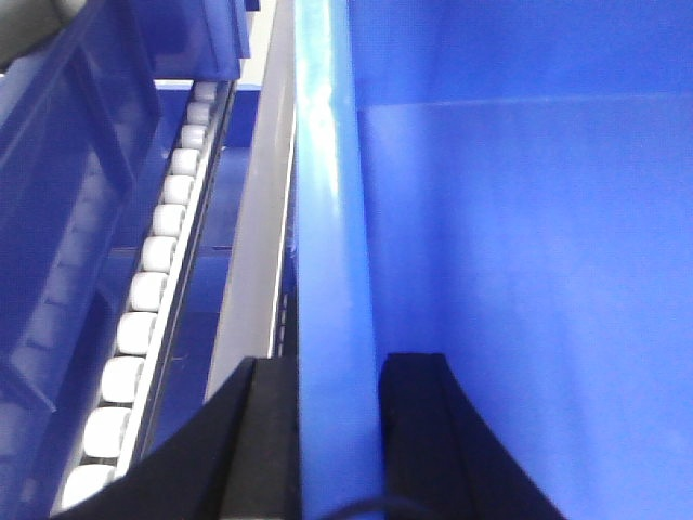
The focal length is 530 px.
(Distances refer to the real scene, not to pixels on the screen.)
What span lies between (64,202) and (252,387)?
0.999ft

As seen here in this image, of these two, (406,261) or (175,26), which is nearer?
(406,261)

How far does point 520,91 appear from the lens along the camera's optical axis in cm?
32.1

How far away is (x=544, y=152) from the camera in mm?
311

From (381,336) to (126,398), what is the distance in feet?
0.653

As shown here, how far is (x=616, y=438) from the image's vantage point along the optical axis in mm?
250

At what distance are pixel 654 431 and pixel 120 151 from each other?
0.396 metres

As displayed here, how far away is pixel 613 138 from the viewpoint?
0.313m

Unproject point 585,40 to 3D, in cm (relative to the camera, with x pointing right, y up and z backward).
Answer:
(13.4, 10.5, -28.9)

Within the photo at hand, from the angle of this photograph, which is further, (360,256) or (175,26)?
(175,26)

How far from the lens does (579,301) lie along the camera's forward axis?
27.7cm

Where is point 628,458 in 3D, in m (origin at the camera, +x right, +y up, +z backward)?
(0.133, -0.101, -0.246)

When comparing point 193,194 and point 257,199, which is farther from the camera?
point 193,194

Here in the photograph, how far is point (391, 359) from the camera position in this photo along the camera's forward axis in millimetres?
104

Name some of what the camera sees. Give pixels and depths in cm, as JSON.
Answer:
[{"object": "blue bin", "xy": [520, 239], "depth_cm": 29.2}]

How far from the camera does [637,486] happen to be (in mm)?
240

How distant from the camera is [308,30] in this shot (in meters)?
0.138

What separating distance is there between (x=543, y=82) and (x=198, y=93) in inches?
14.77
